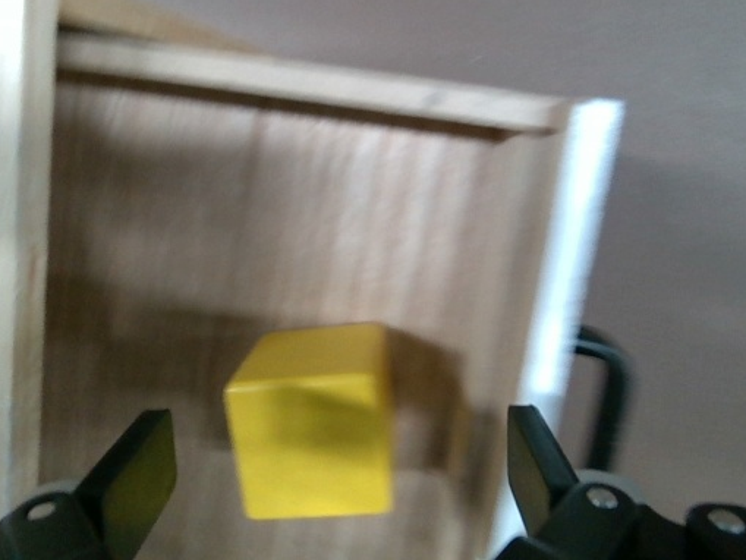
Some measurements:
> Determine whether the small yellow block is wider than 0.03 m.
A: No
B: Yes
B: Yes
